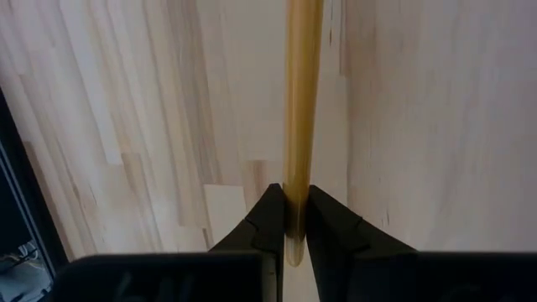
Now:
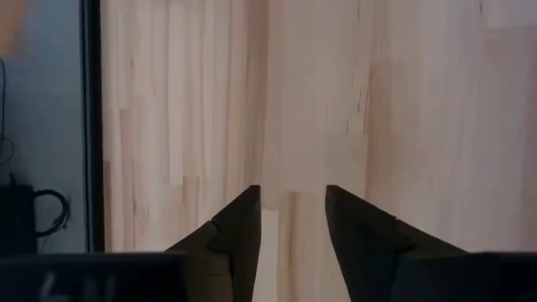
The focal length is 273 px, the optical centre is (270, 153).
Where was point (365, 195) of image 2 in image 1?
[348, 158]
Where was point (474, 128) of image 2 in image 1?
[501, 49]
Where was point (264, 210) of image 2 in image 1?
[224, 186]
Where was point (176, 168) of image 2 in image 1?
[110, 144]
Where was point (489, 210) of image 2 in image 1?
[512, 163]
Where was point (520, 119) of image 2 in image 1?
out of view
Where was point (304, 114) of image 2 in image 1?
[255, 55]
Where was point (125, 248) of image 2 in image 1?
[82, 239]
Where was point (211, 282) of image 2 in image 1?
on the gripper
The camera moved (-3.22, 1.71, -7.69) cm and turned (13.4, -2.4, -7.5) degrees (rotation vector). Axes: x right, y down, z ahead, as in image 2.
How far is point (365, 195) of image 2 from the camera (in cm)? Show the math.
Same point in image 1: (348, 158)
Lens distortion: small
With the camera's turn undone = (348, 158) rotated by (-13.4, 2.4, 7.5) degrees = (358, 235)
Parallax in y = 235 - 195 = 40 px
Pixels from centre = 235 - 153 = 82 px
Depth = (focal length · move down - pixels from centre · move ahead) / parallax = (273 · 1.71 - 82 · (-7.69)) / 40 = (466.83 - (-630.58)) / 40 = 1097.41 / 40 = 27.4 cm
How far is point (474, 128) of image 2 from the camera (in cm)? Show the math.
Same point in image 1: (501, 49)
Lens distortion: small
With the camera's turn undone = (501, 49) rotated by (-13.4, 2.4, 7.5) degrees = (517, 145)
Parallax in x = 517 - 474 = 43 px
Pixels from centre = 517 - 270 = 247 px
Depth = (focal length · move right - pixels from centre · move ahead) / parallax = (273 · (-3.22) - 247 · (-7.69)) / 43 = (-879.06 - (-1899.43)) / 43 = 1020.37 / 43 = 23.7 cm
